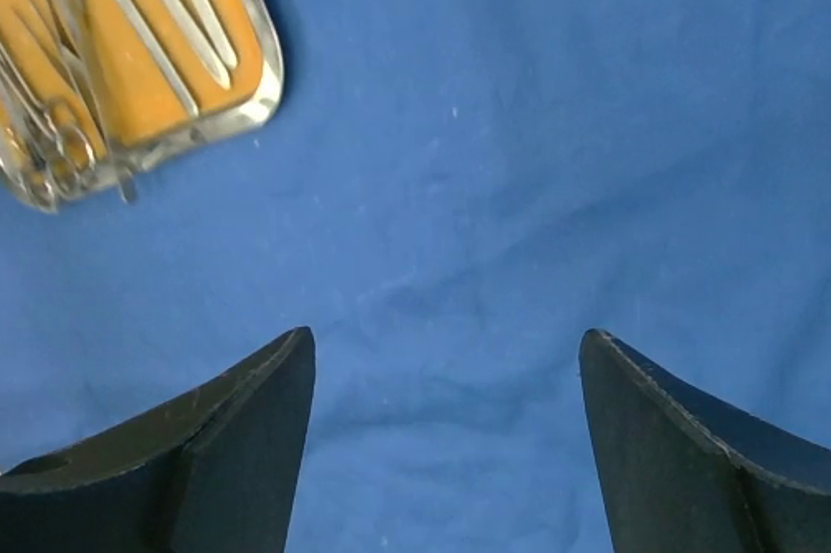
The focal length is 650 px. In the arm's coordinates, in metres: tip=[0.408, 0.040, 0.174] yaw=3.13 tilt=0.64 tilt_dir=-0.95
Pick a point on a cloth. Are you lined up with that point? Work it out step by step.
Cloth: pixel (592, 96)
Where the gripper would land if lowered straight down: (592, 183)
Offset right in the image ≈ -0.002 m
Offset up in the image ≈ 0.037 m
Image right, in the arm's axes = (cos(yaw), sin(yaw)) = (cos(3.13), sin(3.13)) = (-1.000, 0.012)
Image up, in the arm's axes = (-sin(yaw), cos(yaw)) = (-0.012, -1.000)
Move = offset right * image right + offset up * image up = -0.002 * (-1.000, 0.012) + 0.037 * (-0.012, -1.000) = (0.002, -0.037) m
New position = tip + move = (0.408, 0.040) + (0.002, -0.037) = (0.410, 0.003) m
Length of the move = sqrt(0.002^2 + (-0.037)^2) = 0.037 m
Lined up (within 0.02 m)? 0.037 >= 0.02, so no
